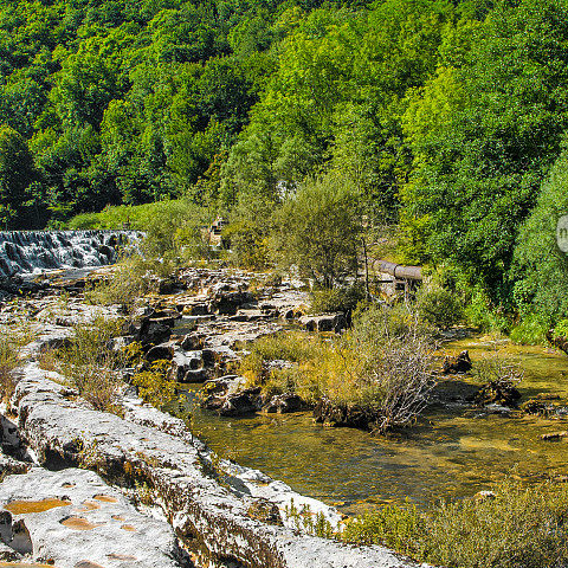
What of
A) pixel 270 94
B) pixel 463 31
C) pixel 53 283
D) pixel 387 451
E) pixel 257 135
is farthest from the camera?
pixel 270 94

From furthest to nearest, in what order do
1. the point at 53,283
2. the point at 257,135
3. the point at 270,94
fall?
1. the point at 270,94
2. the point at 257,135
3. the point at 53,283

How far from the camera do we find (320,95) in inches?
2320

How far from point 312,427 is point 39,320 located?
12.3 metres

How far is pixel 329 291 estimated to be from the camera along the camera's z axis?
26.8 metres

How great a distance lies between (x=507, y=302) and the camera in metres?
22.0

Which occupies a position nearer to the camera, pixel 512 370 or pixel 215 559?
pixel 215 559

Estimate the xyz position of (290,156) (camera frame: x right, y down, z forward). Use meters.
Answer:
(0.55, -9.97, 51.94)

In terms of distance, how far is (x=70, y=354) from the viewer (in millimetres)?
15693

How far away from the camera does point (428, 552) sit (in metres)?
7.29

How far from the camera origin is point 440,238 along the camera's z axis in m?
23.4

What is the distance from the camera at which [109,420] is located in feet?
33.7

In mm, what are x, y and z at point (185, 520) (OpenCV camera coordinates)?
(-1035, 2510, 7526)

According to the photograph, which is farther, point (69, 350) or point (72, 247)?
point (72, 247)

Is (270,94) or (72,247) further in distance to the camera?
(270,94)

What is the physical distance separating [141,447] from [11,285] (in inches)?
1196

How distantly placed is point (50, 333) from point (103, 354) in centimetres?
301

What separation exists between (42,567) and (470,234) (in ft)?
60.4

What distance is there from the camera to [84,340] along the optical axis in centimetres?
1586

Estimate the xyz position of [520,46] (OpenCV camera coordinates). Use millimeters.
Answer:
(8057, -8103, 21760)

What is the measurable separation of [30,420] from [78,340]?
5927 millimetres

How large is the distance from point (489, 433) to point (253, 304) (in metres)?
17.9

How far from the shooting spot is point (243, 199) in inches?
1845
